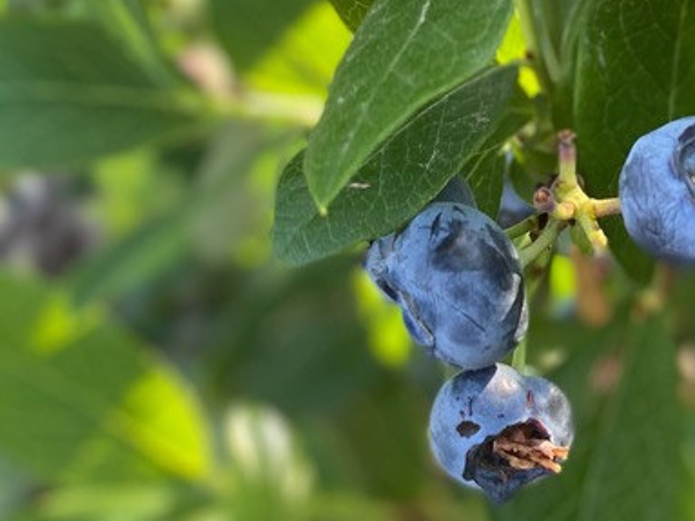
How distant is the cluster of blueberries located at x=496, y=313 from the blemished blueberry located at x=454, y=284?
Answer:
0.4 cm
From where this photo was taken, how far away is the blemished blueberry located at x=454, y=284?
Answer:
26.0 cm
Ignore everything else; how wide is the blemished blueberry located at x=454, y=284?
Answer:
1.4 cm
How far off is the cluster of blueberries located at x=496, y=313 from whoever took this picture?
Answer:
26.1 cm
